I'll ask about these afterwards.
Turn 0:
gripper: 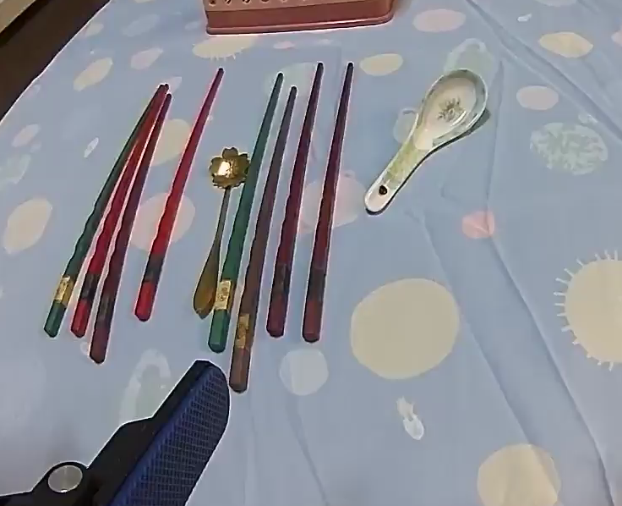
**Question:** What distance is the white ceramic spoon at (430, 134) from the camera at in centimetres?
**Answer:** About 32.5 centimeters

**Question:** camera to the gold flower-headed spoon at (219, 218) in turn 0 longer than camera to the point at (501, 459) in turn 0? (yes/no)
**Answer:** Yes

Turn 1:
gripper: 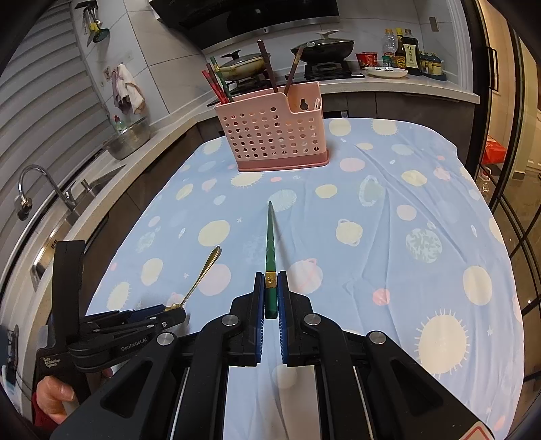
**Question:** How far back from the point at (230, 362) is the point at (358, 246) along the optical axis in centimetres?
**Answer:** About 16.7 centimeters

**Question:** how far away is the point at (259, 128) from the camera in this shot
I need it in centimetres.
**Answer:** About 33.5 centimeters

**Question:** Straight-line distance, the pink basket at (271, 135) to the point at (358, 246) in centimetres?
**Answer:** About 23.6 centimeters

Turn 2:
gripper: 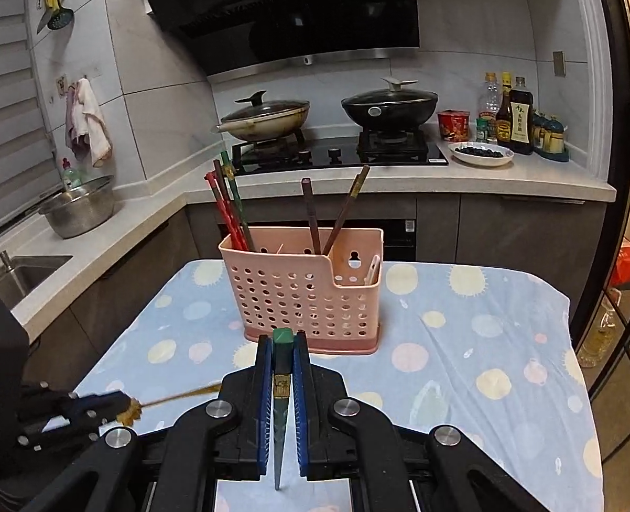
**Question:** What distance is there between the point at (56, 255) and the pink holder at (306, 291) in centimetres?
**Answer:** About 73.8 centimeters

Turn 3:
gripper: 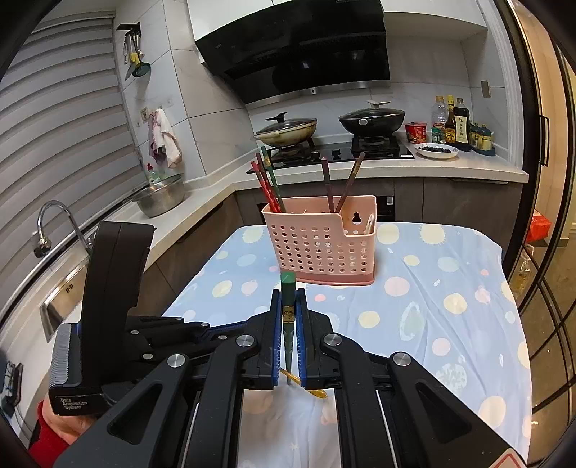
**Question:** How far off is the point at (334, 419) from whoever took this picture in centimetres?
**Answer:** About 20.3 centimeters

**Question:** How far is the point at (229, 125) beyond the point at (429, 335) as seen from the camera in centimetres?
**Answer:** About 87.0 centimeters

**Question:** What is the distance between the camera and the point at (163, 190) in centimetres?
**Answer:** About 81.6 centimeters

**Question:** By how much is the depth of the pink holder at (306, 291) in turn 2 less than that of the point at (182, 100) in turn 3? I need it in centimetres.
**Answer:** 42.1 centimeters

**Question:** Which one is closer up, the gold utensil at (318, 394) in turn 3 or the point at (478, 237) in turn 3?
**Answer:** The gold utensil at (318, 394) in turn 3

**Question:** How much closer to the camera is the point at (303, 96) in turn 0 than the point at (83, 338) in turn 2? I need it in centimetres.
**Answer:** 18.9 centimeters

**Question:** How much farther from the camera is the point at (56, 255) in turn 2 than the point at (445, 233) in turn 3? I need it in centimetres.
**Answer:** 24.3 centimeters

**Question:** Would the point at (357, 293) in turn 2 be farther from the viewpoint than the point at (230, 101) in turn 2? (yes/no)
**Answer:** No

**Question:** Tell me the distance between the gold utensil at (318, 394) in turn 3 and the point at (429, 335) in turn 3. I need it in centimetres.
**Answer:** About 17.9 centimeters

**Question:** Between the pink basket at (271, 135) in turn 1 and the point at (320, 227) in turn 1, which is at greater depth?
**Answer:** The pink basket at (271, 135) in turn 1

